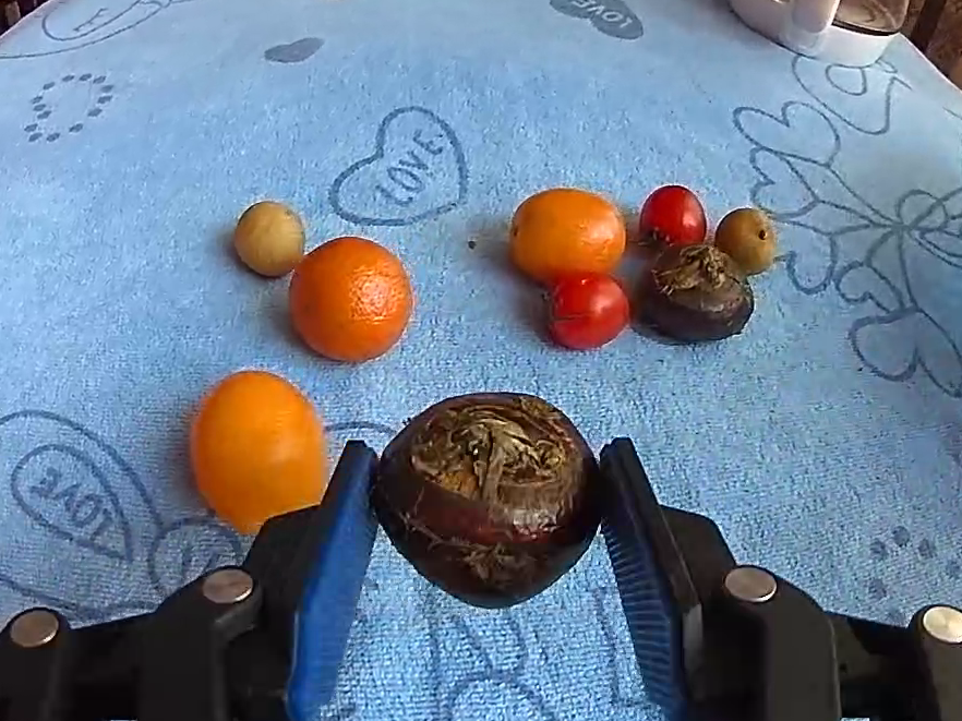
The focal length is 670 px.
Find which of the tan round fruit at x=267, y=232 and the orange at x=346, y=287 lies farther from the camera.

The farther one is the tan round fruit.

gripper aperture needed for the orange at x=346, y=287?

Close to 0.038 m.

